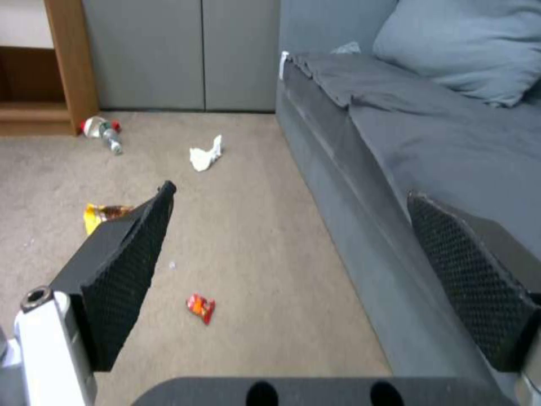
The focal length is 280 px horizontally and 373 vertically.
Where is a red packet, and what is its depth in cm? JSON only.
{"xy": [200, 307], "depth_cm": 56.0}
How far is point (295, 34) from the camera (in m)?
1.279
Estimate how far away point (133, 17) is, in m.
1.315
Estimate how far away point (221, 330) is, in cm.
53.8
